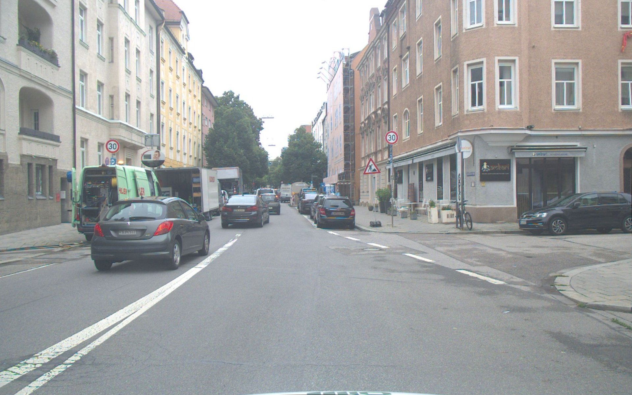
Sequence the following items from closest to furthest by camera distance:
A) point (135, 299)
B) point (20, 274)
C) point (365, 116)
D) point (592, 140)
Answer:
1. point (135, 299)
2. point (20, 274)
3. point (592, 140)
4. point (365, 116)

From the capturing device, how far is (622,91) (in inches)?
933

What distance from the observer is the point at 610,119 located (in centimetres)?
2357

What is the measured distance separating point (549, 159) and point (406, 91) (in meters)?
11.5

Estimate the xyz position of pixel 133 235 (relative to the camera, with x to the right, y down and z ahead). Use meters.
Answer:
(-3.72, 0.77, 10.50)

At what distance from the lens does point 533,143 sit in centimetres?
2335

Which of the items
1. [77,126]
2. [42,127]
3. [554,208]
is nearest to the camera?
[554,208]

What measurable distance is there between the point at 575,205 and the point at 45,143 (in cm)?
2239

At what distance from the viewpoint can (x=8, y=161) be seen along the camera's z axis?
2119 cm

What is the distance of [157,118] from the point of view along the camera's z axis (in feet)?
156

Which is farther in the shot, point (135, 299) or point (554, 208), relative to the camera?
point (554, 208)

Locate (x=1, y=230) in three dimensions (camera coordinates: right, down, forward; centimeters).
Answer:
(-1241, 134, 2064)

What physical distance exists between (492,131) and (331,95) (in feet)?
167

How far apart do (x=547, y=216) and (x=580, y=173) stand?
6361mm

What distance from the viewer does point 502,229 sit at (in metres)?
20.4

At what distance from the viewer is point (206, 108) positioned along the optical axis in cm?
7947

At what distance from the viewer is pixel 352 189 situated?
6329 centimetres

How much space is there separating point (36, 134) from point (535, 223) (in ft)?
68.0

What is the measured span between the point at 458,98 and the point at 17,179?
19.4 metres

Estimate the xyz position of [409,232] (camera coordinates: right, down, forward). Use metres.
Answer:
(3.45, 1.44, 20.80)

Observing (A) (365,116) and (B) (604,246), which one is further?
(A) (365,116)

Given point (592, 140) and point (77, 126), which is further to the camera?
point (77, 126)

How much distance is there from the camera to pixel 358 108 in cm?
5970
